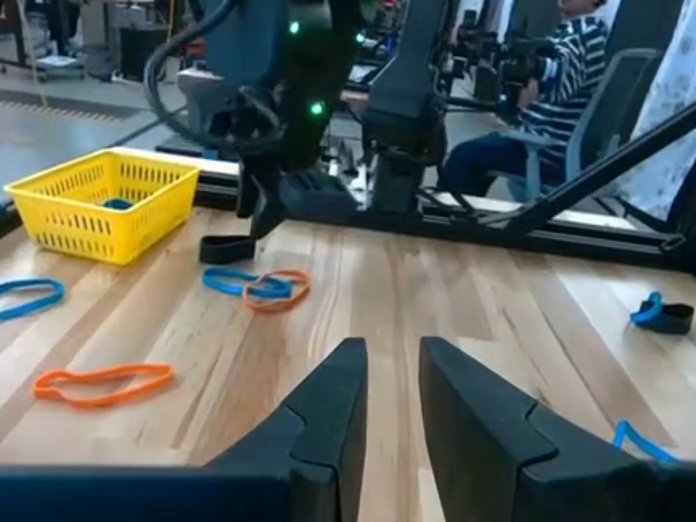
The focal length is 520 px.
Query: Tell me if the point at [63, 349] is nearer to the camera than 770 millimeters. (Y/N)
Result: Y
Query: Taking depth into account, what's the distance between the point at [42, 28] and the point at [65, 460]? Tell me briefly.
Result: About 6183 millimeters, straight-line.
Query: Tell me the distance between the camera and the point at [65, 460]. Answer in a sentence.
Result: It's roughly 264 millimeters from the lens.
Query: How far away from the viewer does the point at [225, 74] sit? Answer in a sentence.
Result: The depth is 333 millimeters.
Query: Check whether the distance from the camera to the point at [489, 264] exceeds 320 millimeters. (Y/N)
Result: Y
